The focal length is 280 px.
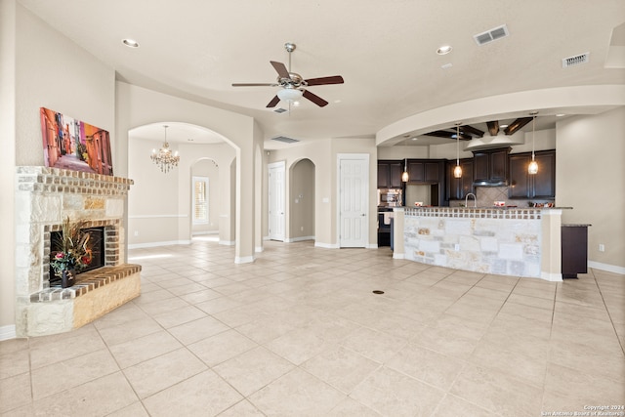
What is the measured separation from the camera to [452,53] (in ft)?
11.4

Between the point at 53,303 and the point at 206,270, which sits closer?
the point at 53,303

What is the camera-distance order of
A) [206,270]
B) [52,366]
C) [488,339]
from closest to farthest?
[52,366]
[488,339]
[206,270]

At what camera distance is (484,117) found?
5.03 metres

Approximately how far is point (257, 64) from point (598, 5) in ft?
12.0

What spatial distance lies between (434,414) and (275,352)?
124cm

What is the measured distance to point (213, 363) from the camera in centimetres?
216

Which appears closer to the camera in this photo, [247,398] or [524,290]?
[247,398]

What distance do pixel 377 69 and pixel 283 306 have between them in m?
3.43

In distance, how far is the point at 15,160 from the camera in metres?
2.65

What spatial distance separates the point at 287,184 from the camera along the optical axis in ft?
29.7

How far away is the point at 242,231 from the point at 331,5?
4448 mm

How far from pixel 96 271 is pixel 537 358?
465 centimetres

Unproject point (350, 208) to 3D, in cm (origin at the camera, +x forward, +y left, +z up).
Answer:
(797, -108, 0)

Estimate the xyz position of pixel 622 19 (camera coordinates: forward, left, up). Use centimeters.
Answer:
(286, -320, 196)

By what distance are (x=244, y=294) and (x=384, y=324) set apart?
6.37 feet

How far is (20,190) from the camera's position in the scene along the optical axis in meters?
2.63

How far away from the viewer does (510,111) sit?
4.75 metres

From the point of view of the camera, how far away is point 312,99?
12.2 ft

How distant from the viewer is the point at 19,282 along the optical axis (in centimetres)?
264

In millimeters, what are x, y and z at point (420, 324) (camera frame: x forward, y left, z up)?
(2852, -1111, -1197)

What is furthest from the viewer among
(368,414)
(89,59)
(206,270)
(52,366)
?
(206,270)

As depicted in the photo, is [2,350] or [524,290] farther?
[524,290]
